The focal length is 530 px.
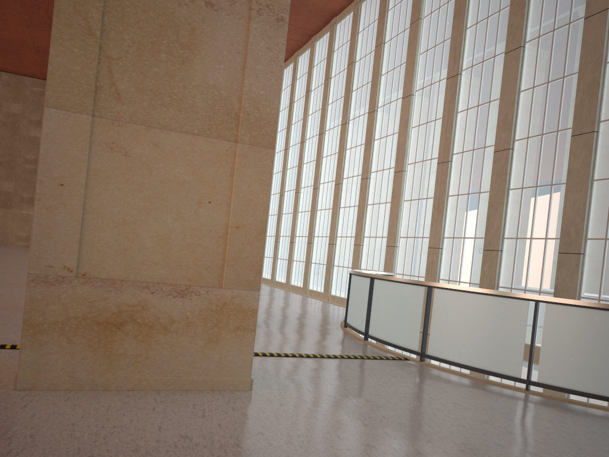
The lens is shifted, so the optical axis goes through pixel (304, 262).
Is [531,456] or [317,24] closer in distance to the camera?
[531,456]

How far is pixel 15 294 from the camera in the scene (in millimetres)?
15635

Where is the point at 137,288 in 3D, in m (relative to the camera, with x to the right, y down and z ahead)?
(-2.22, 0.34, 7.01)

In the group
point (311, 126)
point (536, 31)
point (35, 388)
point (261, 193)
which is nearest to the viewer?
point (35, 388)

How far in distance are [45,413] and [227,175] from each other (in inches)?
148

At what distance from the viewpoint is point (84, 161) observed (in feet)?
22.0

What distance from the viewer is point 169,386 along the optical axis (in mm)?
7205

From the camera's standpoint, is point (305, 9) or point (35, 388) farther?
point (305, 9)

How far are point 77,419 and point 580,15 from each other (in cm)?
1756

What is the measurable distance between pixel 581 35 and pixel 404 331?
36.4ft

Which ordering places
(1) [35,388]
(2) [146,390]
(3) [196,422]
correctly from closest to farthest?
1. (3) [196,422]
2. (1) [35,388]
3. (2) [146,390]

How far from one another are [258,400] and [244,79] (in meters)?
4.48

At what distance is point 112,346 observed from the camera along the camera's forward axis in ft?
22.7

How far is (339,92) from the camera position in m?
31.9

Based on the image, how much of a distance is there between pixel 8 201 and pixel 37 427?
2208 inches

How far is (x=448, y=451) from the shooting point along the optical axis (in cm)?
594

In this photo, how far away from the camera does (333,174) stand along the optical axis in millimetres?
31636

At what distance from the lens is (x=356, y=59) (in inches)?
1189

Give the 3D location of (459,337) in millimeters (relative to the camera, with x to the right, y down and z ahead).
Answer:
(3148, 1505, 10695)

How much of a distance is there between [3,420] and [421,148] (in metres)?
20.8

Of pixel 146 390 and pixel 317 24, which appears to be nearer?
pixel 146 390

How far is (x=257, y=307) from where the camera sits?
25.1ft

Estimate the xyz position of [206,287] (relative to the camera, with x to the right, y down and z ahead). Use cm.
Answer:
(-138, 34, 739)
